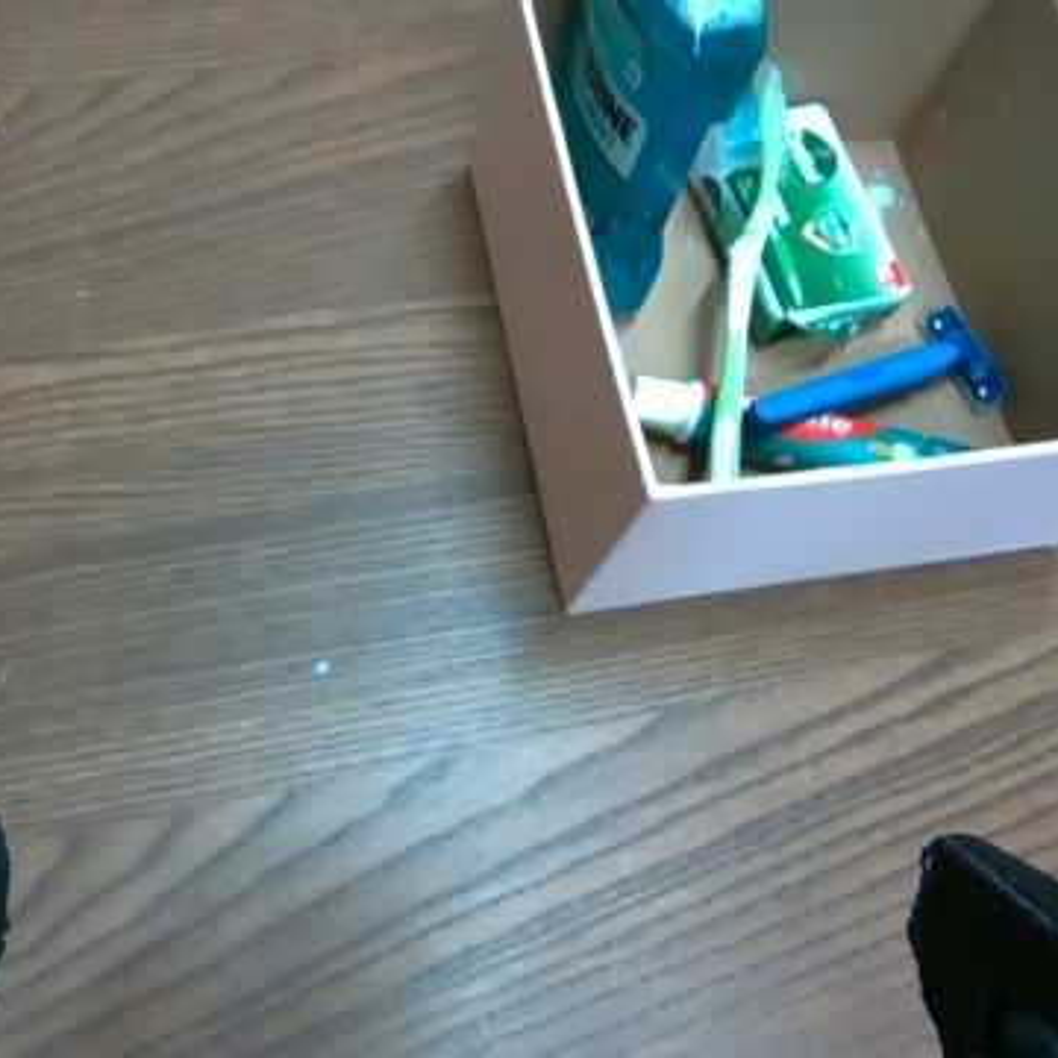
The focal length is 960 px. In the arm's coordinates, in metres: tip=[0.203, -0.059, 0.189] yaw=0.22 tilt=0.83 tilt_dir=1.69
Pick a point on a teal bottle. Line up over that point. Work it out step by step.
Teal bottle: at (665, 57)
Where the gripper would land: (379, 887)
Error right in the picture ≈ 0.062 m
Error up in the picture ≈ 0.197 m
Picture right, in the arm's axes = (cos(yaw), sin(yaw)) = (cos(0.22), sin(0.22)) = (0.976, 0.218)
Picture up, in the arm's axes = (-sin(yaw), cos(yaw)) = (-0.218, 0.976)
Move = error right · picture right + error up · picture up = 0.062 · (0.976, 0.218) + 0.197 · (-0.218, 0.976) = (0.018, 0.206) m
New position = tip + move = (0.203, -0.059) + (0.018, 0.206) = (0.221, 0.147) m
Distance to move = √(0.018² + 0.206²) = 0.207 m
Already lined up (within 0.02 m)? 0.207 ≥ 0.02, so no
